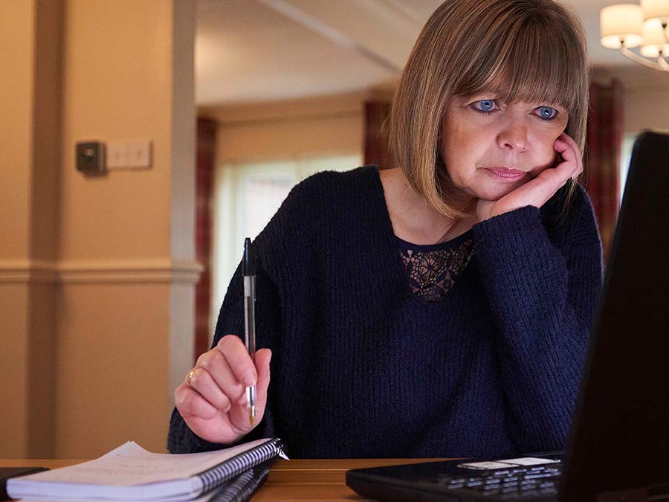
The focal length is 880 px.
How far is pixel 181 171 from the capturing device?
3.12m

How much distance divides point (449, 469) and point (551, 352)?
38 cm

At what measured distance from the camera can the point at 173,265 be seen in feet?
9.98

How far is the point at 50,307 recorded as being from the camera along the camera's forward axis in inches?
124

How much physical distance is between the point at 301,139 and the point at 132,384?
4.83 metres

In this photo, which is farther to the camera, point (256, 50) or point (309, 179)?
point (256, 50)

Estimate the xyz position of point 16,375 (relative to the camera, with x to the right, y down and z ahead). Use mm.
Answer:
(-1073, 420, 3011)

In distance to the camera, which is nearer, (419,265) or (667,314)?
(667,314)

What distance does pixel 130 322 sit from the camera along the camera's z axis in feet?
10.1

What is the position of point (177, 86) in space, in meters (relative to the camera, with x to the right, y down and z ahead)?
(-0.55, -0.58, 3.11)

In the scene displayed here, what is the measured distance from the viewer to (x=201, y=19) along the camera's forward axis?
537 centimetres

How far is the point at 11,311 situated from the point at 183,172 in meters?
0.75

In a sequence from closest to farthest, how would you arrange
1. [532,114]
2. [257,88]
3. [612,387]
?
1. [612,387]
2. [532,114]
3. [257,88]

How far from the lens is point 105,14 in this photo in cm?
317

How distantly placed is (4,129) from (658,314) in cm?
294

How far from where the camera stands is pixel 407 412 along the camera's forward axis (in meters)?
1.12

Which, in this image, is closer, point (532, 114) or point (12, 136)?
point (532, 114)

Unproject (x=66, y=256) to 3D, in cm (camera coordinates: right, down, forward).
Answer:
(-96, 2, 317)

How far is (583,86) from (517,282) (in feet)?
1.01

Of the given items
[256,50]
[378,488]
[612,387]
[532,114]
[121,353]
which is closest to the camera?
[612,387]

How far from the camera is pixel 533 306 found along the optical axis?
1056 millimetres

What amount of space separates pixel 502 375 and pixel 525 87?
373 mm

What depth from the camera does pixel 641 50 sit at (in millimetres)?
4065
